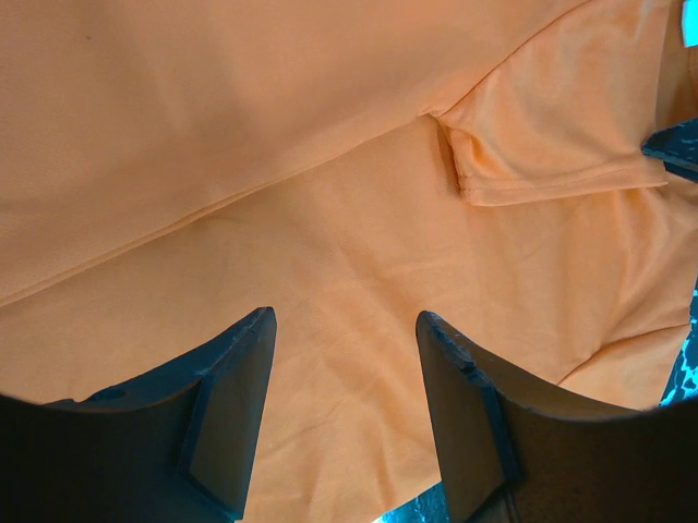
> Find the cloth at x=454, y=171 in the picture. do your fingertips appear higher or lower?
lower
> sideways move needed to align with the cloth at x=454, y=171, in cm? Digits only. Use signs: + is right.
5.7
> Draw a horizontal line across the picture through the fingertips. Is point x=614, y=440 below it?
yes
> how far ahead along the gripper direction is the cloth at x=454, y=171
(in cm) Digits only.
10.5
